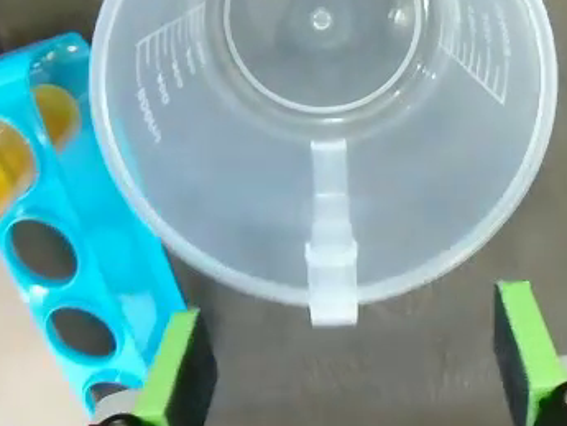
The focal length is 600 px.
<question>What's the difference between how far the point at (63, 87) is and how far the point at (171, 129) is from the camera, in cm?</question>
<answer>5.1 centimeters</answer>
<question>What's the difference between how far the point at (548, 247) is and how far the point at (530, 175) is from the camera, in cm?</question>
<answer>13.8 centimeters</answer>
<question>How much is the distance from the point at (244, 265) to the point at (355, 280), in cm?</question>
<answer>2.6 centimeters</answer>
